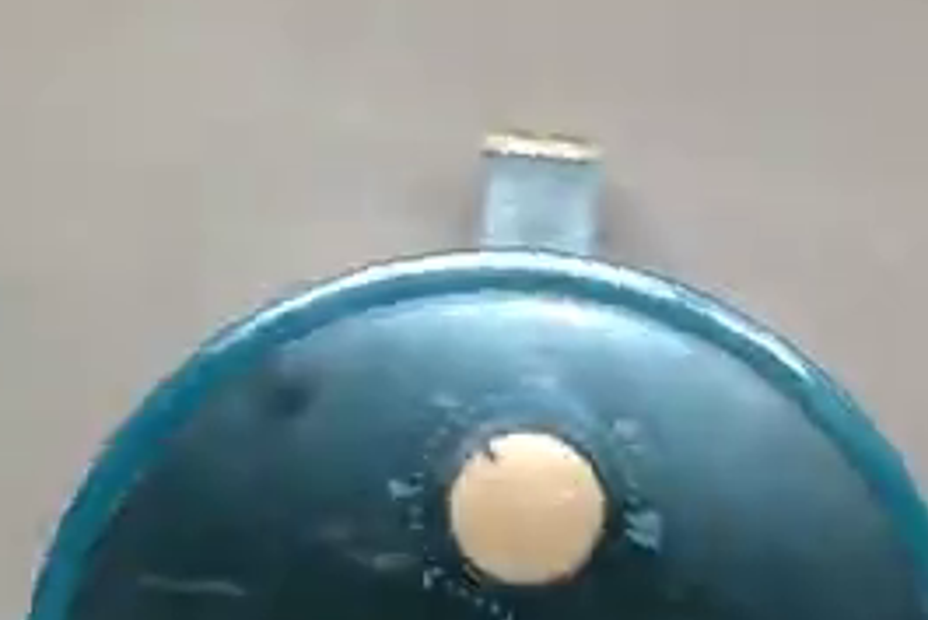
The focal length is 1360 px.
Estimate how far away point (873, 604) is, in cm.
29.6
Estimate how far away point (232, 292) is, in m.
0.540
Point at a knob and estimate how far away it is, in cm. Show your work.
Position in the image: (527, 502)
Endpoints: (449, 507), (604, 507)
Size in pixels = 604 - 449 = 155 px
Actual size ≈ 3.0 cm
Distance from the camera = focal length · actual size / size in pixels = 1360 · 3.0 / 155 = 26.3 cm
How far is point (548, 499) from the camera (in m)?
0.269
